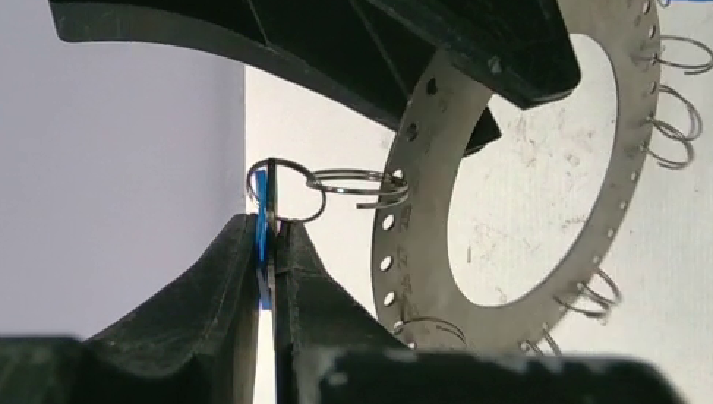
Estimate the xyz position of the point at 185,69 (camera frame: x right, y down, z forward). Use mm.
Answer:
(-213, -164, 760)

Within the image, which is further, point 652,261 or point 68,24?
point 652,261

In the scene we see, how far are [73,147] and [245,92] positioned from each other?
8.30 inches

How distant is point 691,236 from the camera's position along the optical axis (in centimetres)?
36.4

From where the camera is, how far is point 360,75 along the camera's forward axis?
163 millimetres

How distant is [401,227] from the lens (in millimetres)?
152

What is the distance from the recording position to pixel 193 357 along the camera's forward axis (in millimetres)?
68

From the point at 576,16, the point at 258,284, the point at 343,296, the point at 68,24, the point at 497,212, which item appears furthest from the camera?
the point at 497,212

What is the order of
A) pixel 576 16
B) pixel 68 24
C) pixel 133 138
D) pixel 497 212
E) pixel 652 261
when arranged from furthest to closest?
pixel 133 138 > pixel 497 212 > pixel 652 261 > pixel 576 16 > pixel 68 24

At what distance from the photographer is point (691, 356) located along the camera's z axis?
1.206 ft

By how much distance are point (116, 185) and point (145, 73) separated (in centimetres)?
13.7

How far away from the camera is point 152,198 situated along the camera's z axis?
29.37 inches

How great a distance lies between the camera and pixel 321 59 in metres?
0.161

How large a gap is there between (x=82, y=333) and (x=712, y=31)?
65.8 cm

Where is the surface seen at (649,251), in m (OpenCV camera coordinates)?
(0.166, 0.027, 0.383)

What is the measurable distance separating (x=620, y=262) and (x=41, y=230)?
0.569m

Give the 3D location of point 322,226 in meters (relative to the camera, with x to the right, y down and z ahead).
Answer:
(-0.035, 0.024, 0.641)

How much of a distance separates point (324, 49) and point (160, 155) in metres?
0.629

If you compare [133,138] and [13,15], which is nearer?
[13,15]

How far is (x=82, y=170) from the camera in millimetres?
689

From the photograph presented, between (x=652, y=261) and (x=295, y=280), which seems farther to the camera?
(x=652, y=261)

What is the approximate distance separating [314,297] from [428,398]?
6.3 centimetres

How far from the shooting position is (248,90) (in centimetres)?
75.6
